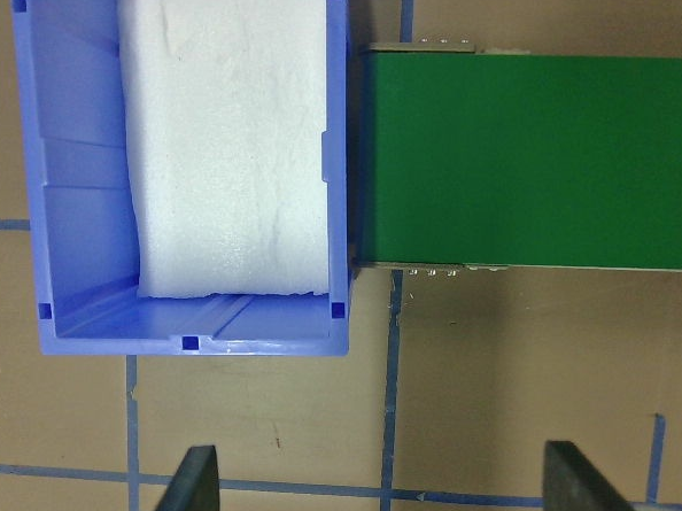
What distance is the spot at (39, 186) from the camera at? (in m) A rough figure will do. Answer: Roughly 0.33 metres from the viewpoint.
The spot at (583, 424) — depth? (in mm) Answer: Depth: 476 millimetres.
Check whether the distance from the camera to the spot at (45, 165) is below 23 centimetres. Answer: no
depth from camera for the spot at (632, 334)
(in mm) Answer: Close to 464 millimetres.
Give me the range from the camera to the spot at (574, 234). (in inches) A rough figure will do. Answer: Roughly 15 inches.
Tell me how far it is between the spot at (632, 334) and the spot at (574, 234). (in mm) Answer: 143 millimetres or so.
